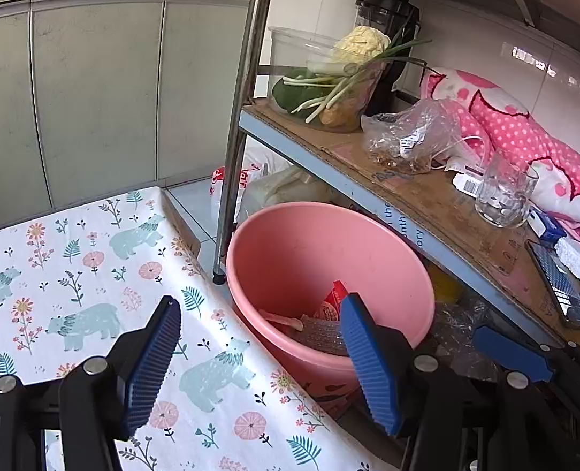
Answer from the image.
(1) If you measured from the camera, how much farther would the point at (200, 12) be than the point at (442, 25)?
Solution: 22 cm
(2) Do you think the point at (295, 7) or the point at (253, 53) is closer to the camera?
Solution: the point at (253, 53)
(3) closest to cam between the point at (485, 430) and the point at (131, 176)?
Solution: the point at (485, 430)
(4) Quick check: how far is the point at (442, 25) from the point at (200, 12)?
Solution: 70 cm
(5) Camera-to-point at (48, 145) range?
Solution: 74 cm
